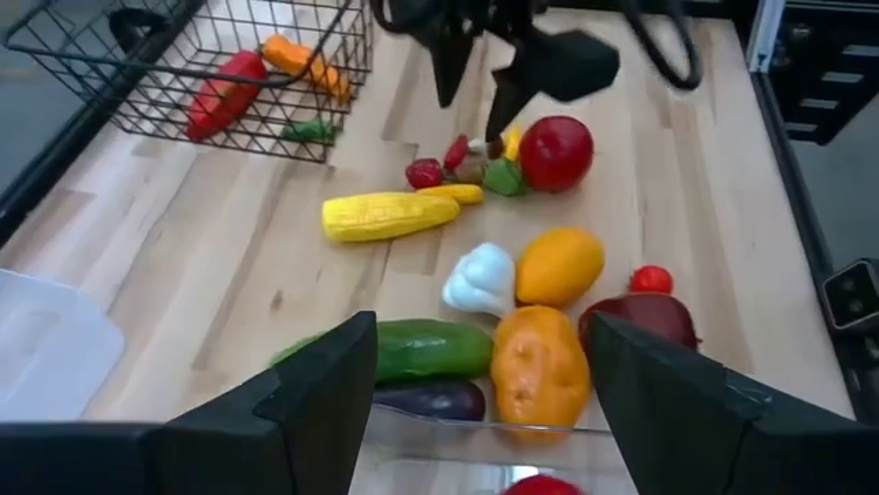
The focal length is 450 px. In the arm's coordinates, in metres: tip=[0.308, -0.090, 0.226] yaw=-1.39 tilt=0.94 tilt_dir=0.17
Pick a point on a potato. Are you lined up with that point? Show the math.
Potato: at (540, 360)
Spot straight below the gripper: (455, 469)
Gap right in the picture: about 0.053 m
Gap up in the picture: about 0.054 m
Picture right, in the arm's axes = (cos(yaw), sin(yaw)) = (cos(-1.39), sin(-1.39)) = (0.180, -0.984)
Picture up, in the arm's axes = (-sin(yaw), cos(yaw)) = (0.984, 0.180)
Move = gap right * picture right + gap up * picture up = 0.053 * (0.180, -0.984) + 0.054 * (0.984, 0.180) = (0.063, -0.042) m
Target = tip + move = (0.308, -0.090) + (0.063, -0.042) = (0.371, -0.132) m
Length of the move = sqrt(0.063^2 + (-0.042)^2) = 0.076 m
Lined up (within 0.02 m)? 0.076 >= 0.02, so no
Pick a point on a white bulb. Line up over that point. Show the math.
White bulb: at (480, 277)
Spot straight below the gripper: (455, 469)
Gap right in the picture: about 0.018 m
Gap up in the picture: about 0.120 m
Picture right, in the arm's axes = (cos(yaw), sin(yaw)) = (cos(-1.39), sin(-1.39)) = (0.180, -0.984)
Picture up, in the arm's axes = (-sin(yaw), cos(yaw)) = (0.984, 0.180)
Move = gap right * picture right + gap up * picture up = 0.018 * (0.180, -0.984) + 0.120 * (0.984, 0.180) = (0.121, 0.004) m
Target = tip + move = (0.308, -0.090) + (0.121, 0.004) = (0.429, -0.086) m
Length of the move = sqrt(0.121^2 + 0.004^2) = 0.121 m
Already lined up (within 0.02 m)? 0.121 >= 0.02, so no
